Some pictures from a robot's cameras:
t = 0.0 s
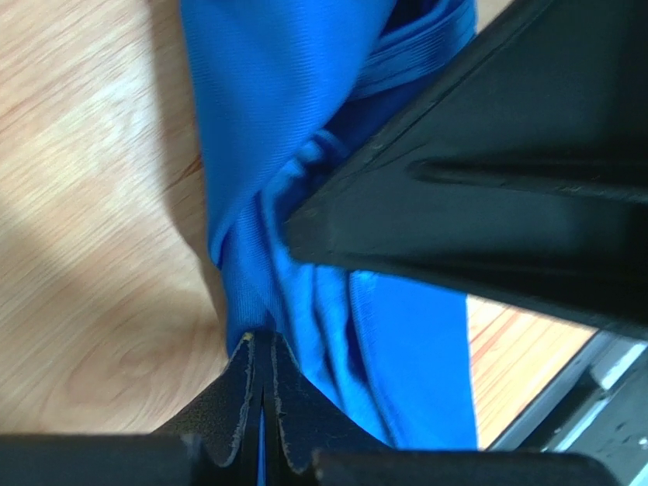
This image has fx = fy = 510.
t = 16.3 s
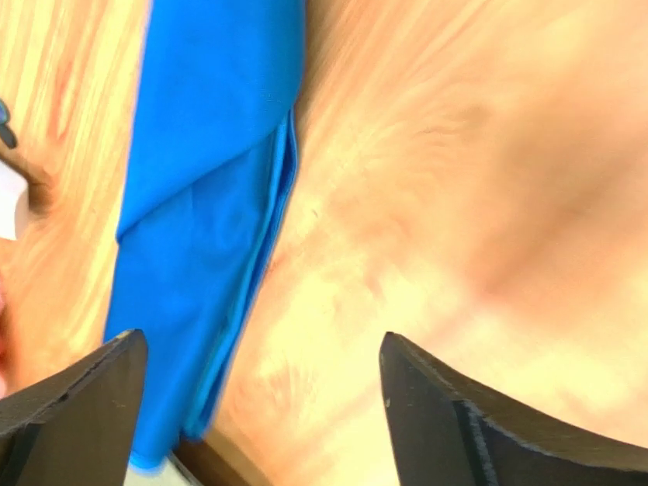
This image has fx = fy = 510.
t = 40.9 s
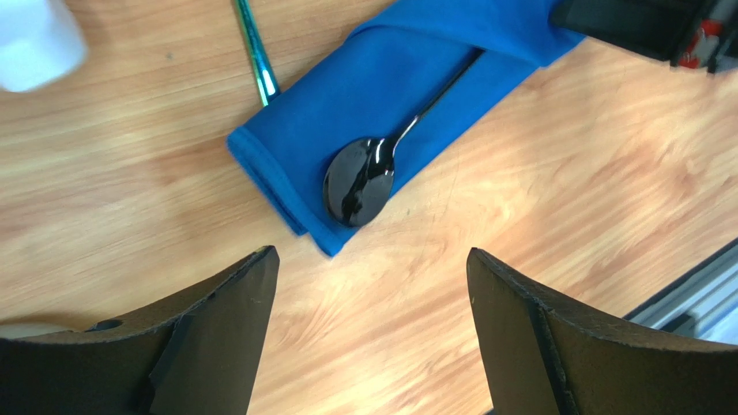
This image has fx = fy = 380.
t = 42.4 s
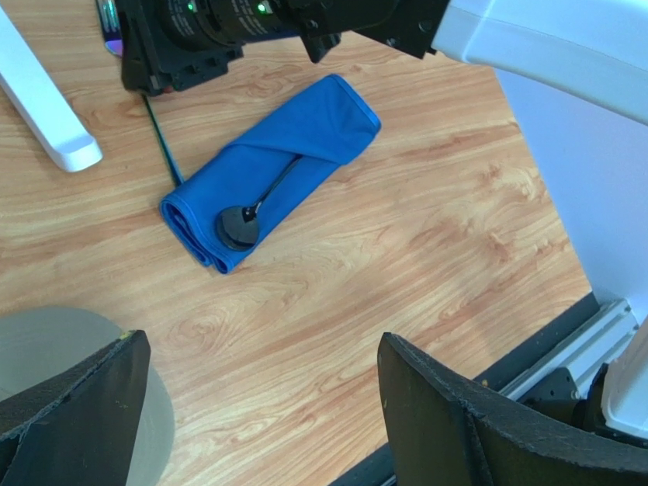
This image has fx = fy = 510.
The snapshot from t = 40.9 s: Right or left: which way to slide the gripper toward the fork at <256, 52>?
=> left
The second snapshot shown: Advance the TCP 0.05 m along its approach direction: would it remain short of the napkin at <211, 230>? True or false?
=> True
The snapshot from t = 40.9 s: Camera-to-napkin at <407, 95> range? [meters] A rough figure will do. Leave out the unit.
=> 0.21
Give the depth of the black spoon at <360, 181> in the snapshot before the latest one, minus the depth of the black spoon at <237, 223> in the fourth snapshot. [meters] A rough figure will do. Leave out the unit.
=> -0.23
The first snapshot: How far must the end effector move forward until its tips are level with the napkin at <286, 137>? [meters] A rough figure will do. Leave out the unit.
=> 0.01
